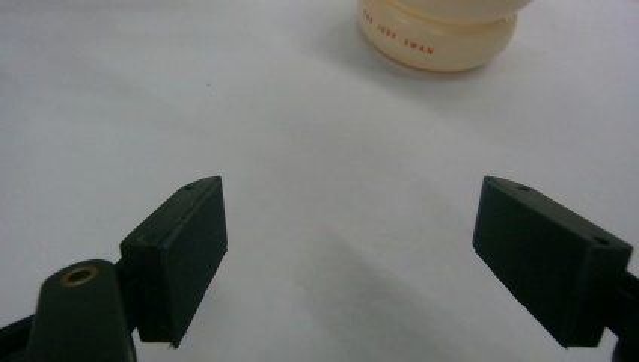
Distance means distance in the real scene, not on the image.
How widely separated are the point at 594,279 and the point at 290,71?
18.1 centimetres

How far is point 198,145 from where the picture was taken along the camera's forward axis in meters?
0.170

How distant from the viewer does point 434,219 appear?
0.508 feet

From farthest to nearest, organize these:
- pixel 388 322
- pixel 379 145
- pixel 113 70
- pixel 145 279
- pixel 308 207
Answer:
pixel 113 70 → pixel 379 145 → pixel 308 207 → pixel 388 322 → pixel 145 279

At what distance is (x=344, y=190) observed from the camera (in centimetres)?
16.0

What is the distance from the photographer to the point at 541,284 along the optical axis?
2.94 inches

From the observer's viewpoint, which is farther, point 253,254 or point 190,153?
point 190,153

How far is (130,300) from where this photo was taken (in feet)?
0.213

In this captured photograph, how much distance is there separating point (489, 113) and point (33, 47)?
284 millimetres

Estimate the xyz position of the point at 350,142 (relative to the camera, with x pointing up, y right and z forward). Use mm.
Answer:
(20, 17, 177)

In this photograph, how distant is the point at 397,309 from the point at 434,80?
5.68 inches

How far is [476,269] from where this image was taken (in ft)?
0.468

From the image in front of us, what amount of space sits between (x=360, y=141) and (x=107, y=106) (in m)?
0.142

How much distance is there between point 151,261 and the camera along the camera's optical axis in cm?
6.3

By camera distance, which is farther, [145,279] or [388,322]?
[388,322]

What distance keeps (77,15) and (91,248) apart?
7.18 inches

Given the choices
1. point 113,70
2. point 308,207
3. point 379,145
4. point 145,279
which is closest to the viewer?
point 145,279

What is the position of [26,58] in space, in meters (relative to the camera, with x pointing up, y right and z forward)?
(0.075, -0.179, 0.199)

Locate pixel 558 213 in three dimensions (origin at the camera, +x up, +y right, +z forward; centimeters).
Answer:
(-0.8, 5.5, 7.5)

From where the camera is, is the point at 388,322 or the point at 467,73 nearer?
the point at 388,322

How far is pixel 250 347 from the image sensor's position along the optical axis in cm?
12.1

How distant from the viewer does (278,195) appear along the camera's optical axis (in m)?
0.157

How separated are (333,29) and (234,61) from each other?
0.248 feet
